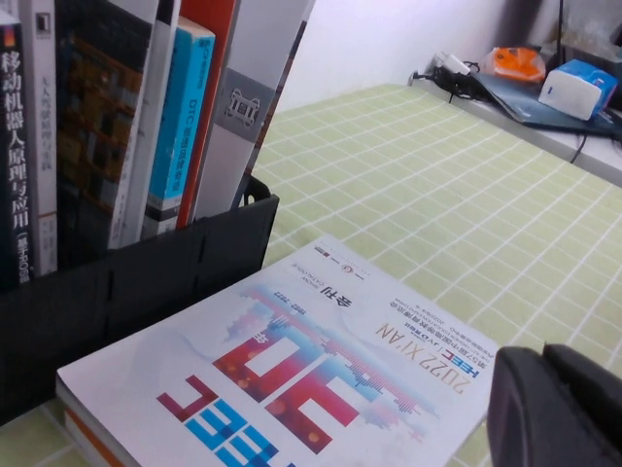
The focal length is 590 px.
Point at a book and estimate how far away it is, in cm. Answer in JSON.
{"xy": [192, 51], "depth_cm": 35.1}
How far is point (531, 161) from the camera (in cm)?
102.1
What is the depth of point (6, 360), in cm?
35.6
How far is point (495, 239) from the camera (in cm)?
75.4
